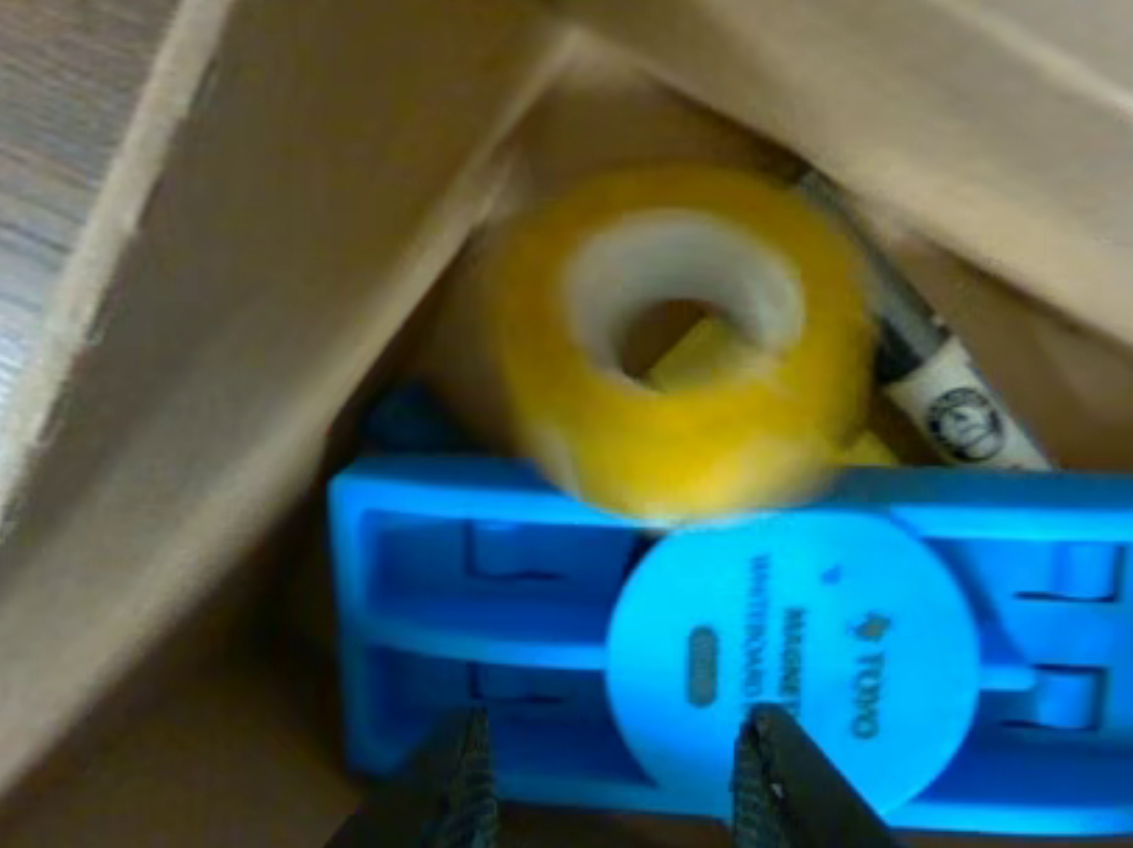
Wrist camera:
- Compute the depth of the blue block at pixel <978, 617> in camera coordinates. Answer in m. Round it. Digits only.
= 0.14
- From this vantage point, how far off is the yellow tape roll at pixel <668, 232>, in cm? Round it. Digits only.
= 13
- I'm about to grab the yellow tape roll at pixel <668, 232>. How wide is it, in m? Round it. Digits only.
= 0.05
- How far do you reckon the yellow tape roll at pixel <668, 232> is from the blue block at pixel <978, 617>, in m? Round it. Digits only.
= 0.07
